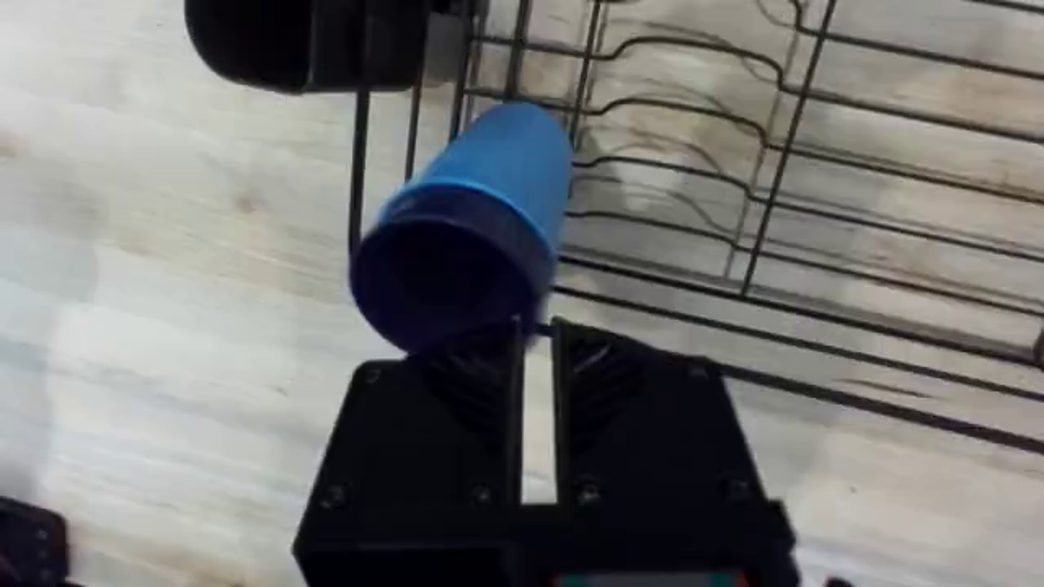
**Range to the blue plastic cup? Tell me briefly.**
Around 0.222 m.

